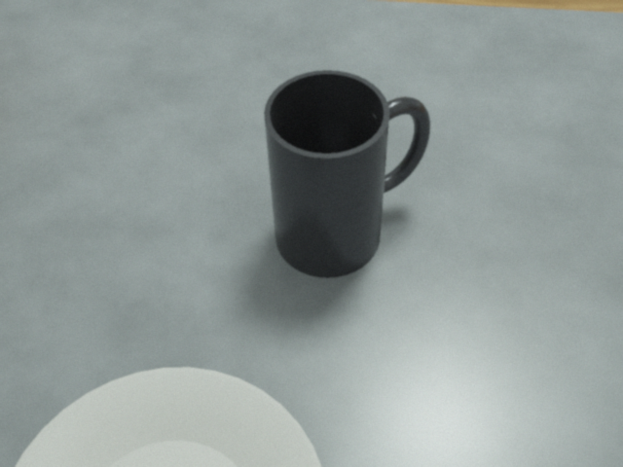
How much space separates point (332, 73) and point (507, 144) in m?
0.166

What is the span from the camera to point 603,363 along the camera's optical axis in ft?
1.471

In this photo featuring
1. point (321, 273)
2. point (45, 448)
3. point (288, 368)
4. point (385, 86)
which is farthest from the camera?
point (385, 86)

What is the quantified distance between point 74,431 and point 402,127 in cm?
29.4

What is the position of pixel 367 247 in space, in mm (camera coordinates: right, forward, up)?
(33, 479, -8)

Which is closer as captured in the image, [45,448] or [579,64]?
[45,448]

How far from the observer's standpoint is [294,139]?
47.3cm

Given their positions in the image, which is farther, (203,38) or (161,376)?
(203,38)

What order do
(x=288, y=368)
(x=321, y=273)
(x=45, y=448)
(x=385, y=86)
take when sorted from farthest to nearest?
(x=385, y=86) > (x=321, y=273) > (x=288, y=368) > (x=45, y=448)

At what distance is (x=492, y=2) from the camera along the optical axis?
1748mm

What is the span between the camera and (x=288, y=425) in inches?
16.16

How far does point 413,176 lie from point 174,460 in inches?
9.39

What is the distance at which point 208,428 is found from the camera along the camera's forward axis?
16.58 inches

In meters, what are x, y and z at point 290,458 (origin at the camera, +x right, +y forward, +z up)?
(-0.010, 0.403, -0.112)

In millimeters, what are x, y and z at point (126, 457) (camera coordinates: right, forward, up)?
(-95, 416, -115)

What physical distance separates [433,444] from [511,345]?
2.98 inches

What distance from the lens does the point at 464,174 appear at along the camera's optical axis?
53.5 cm

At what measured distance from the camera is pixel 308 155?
0.405 metres

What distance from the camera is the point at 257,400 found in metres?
0.420

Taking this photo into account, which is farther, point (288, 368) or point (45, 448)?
point (288, 368)

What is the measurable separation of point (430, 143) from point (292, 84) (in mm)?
147

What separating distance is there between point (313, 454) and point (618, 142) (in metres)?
0.307

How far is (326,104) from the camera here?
46.0cm
